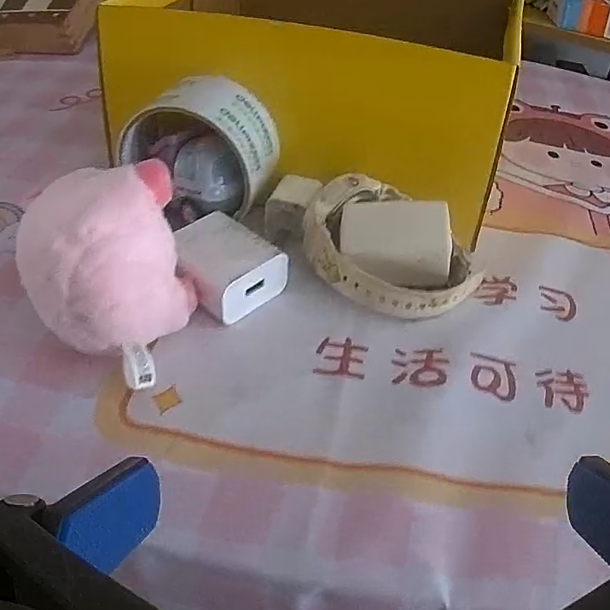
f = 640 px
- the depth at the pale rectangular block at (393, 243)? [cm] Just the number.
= 30.6
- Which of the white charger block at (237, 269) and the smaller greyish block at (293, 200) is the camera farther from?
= smaller greyish block
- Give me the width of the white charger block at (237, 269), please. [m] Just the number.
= 0.043
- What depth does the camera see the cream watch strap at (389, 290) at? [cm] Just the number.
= 30.6
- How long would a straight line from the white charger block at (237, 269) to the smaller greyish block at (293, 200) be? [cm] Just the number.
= 6.6
